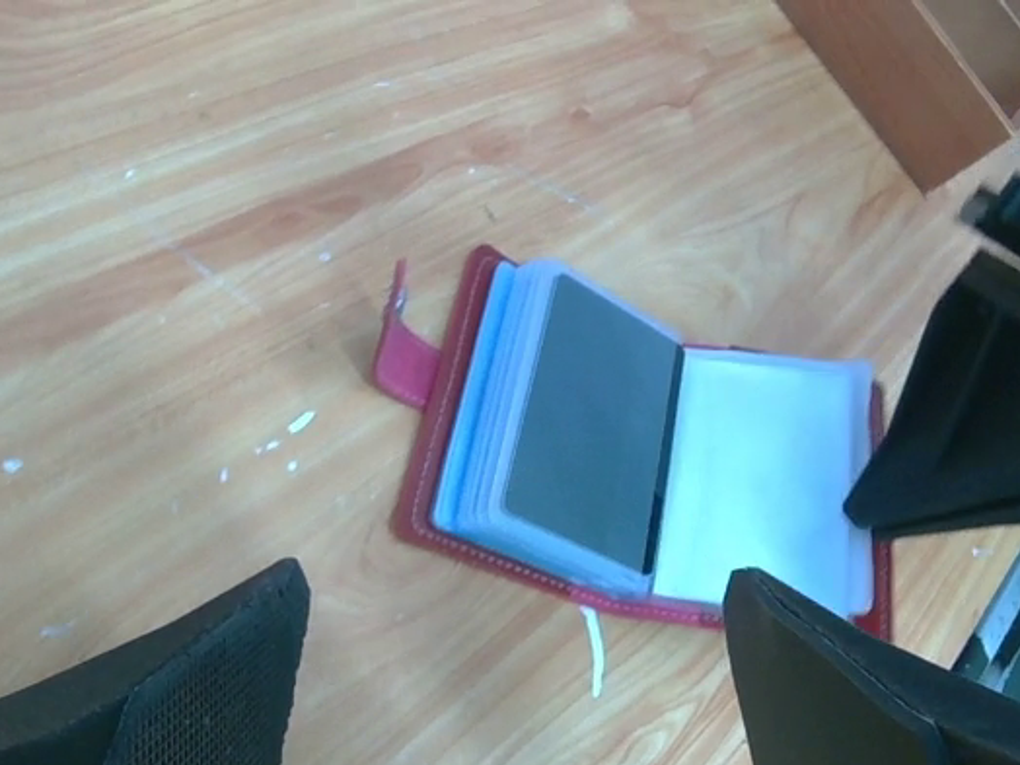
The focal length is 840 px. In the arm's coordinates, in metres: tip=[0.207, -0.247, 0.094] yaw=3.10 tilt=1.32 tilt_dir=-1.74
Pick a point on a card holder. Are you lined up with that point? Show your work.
Card holder: pixel (417, 368)
Spot straight below the gripper: (369, 662)
Gap right in the image: about 0.004 m
Gap up in the image: about 0.087 m
Image right, in the arm's axes = (cos(yaw), sin(yaw)) = (cos(3.10), sin(3.10)) = (-0.999, 0.042)
Image up, in the arm's axes = (-sin(yaw), cos(yaw)) = (-0.042, -0.999)
Move = gap right * image right + gap up * image up = 0.004 * (-0.999, 0.042) + 0.087 * (-0.042, -0.999) = (-0.008, -0.087) m
Target = tip + move = (0.207, -0.247) + (-0.008, -0.087) = (0.199, -0.334) m
Distance to move = sqrt((-0.008)^2 + (-0.087)^2) = 0.087 m
Lined up (within 0.02 m)? 0.087 >= 0.02, so no
